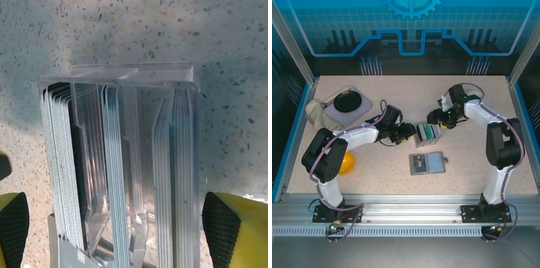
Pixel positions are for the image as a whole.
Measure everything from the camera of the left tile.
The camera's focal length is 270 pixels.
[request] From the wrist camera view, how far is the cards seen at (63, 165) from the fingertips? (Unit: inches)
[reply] 2.1 in
